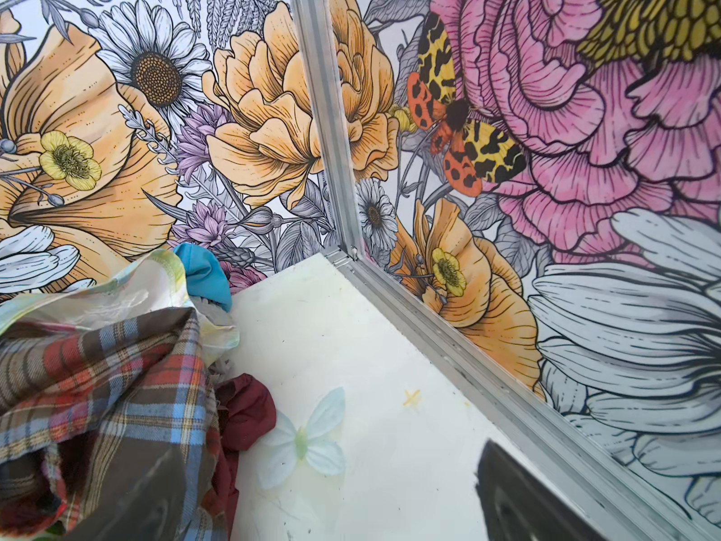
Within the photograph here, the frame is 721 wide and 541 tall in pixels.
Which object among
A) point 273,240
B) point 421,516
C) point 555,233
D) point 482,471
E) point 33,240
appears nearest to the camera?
point 482,471

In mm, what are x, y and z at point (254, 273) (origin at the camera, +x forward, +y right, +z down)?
(542, -198, 7)

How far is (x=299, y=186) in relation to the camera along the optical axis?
0.523m

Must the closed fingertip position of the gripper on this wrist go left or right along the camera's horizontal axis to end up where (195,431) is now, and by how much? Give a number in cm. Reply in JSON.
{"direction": "left", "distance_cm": 8.7}

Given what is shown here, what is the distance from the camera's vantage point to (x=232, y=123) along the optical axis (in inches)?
16.83

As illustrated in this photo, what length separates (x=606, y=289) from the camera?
25.4cm

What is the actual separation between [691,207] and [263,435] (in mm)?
372

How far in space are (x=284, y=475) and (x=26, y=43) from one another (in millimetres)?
492

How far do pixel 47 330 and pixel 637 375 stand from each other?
0.437m

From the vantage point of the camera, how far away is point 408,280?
1.681ft

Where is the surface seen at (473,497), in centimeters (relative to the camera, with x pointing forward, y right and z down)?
(25.1, 9.2, 17.5)

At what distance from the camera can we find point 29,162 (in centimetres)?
32.5

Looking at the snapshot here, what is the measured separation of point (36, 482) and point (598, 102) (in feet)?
1.326

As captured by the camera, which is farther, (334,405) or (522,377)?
(522,377)

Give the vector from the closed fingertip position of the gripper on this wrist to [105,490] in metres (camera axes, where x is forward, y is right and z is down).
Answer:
(0.067, -0.140, 0.066)

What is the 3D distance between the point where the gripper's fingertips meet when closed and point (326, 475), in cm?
22.2

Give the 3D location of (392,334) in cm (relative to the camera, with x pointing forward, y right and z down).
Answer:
(39.2, 3.9, 7.9)

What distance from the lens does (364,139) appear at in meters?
0.451

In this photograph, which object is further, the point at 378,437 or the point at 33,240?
the point at 33,240

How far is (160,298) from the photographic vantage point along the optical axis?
259 millimetres

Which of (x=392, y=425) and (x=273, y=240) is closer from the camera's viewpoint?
(x=392, y=425)

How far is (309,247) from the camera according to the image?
1.918 ft

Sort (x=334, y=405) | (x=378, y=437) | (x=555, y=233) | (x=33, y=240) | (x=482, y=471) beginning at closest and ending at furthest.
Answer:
(x=482, y=471) < (x=555, y=233) < (x=378, y=437) < (x=334, y=405) < (x=33, y=240)

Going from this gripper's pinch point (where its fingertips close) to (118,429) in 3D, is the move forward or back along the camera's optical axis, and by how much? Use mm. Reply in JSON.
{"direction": "forward", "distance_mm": 84}

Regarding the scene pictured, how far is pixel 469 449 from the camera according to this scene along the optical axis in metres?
0.280

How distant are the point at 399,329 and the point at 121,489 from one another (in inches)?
12.20

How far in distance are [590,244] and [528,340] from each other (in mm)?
128
